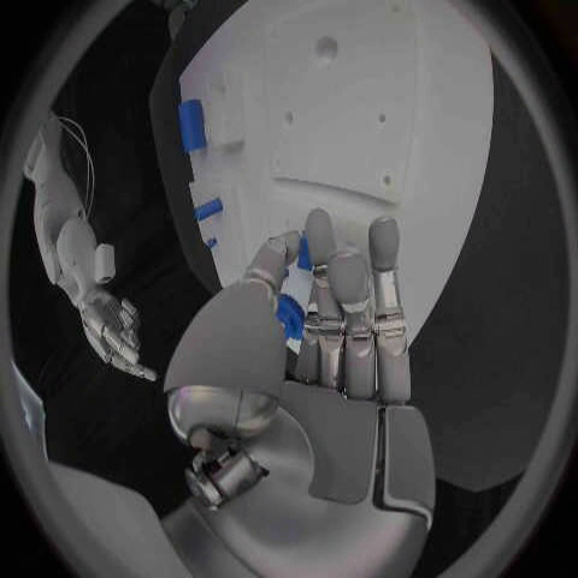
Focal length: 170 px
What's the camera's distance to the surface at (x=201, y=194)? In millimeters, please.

230

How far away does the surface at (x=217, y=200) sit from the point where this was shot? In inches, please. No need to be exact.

8

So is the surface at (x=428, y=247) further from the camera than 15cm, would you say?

Nope

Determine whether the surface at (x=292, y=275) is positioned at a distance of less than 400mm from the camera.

Yep

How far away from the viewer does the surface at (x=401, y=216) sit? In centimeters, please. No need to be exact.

9

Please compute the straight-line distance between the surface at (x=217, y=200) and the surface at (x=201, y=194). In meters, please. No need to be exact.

0.07

